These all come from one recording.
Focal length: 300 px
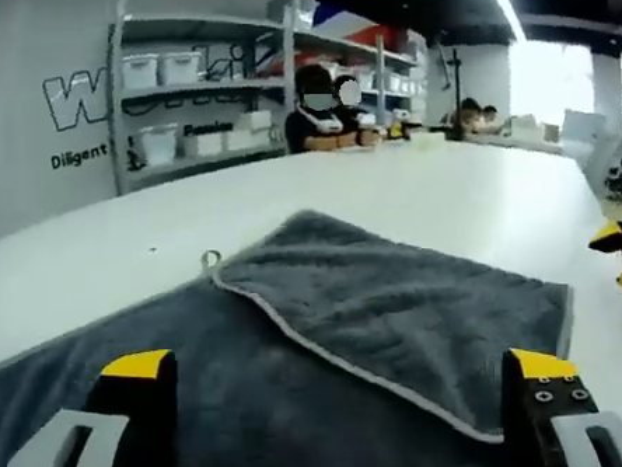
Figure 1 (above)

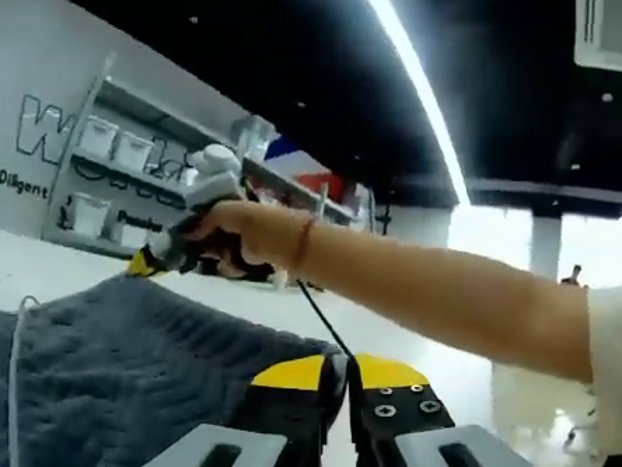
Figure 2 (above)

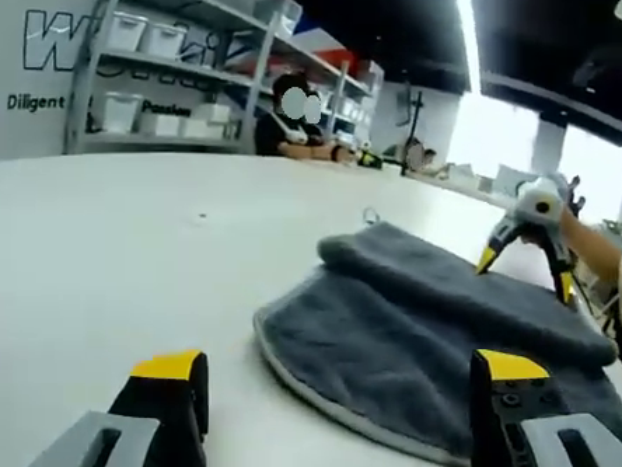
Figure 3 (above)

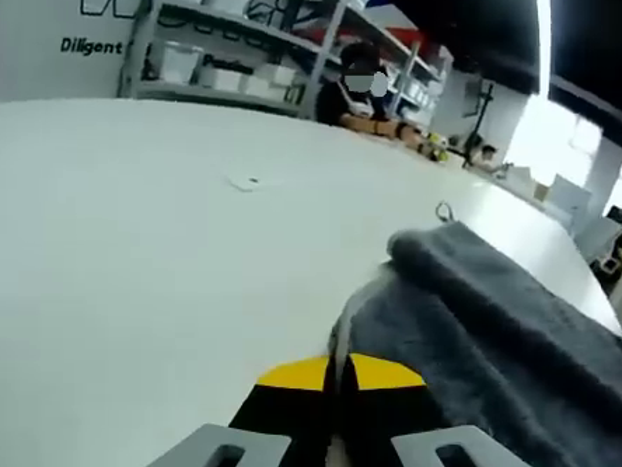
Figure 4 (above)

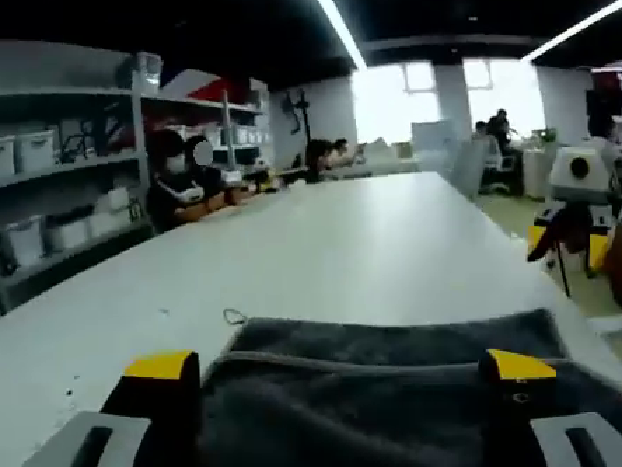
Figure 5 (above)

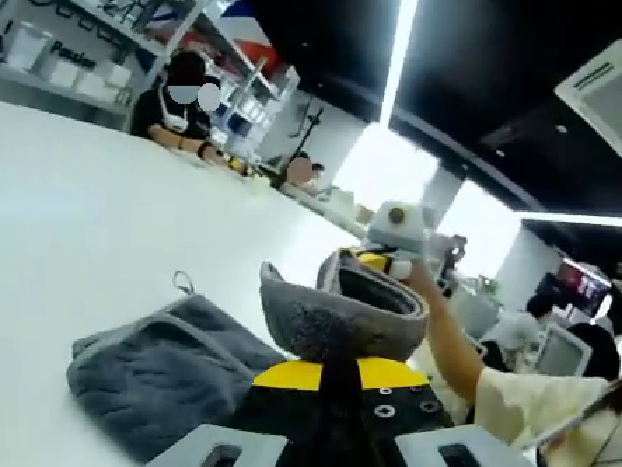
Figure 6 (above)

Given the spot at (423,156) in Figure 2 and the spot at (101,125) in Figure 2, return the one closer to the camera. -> The spot at (101,125) in Figure 2.
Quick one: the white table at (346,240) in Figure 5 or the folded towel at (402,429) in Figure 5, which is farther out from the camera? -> The white table.
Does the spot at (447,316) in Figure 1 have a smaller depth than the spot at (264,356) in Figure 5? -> Yep.
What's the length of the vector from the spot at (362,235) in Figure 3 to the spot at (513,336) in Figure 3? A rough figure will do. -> Around 0.22 m.
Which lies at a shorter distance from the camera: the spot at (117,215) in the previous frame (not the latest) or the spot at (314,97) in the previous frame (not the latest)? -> The spot at (117,215) in the previous frame (not the latest).
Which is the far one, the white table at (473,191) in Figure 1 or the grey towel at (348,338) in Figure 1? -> The white table.
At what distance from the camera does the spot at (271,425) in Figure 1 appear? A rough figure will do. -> Around 0.14 m.
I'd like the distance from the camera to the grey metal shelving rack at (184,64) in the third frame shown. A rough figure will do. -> Around 1.73 m.
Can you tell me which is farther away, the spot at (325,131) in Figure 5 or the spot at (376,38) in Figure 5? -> The spot at (325,131) in Figure 5.
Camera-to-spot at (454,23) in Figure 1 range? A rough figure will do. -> Around 3.63 m.
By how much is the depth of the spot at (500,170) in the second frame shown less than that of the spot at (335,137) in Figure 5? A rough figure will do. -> 1.75 m.
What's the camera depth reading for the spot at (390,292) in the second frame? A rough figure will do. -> Around 0.23 m.
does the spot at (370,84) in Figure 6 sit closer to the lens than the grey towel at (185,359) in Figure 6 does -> Nope.
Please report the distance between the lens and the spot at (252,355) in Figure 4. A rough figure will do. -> Around 0.14 m.
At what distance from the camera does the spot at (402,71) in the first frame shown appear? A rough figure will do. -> Around 4.19 m.
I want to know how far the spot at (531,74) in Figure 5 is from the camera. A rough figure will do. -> Around 4.22 m.
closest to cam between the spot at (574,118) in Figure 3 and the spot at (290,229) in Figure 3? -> The spot at (290,229) in Figure 3.
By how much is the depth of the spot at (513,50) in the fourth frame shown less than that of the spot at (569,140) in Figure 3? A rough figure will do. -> 0.85 m.
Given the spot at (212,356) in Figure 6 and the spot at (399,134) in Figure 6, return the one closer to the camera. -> The spot at (212,356) in Figure 6.
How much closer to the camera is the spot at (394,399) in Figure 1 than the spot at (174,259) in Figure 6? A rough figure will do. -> 0.27 m.
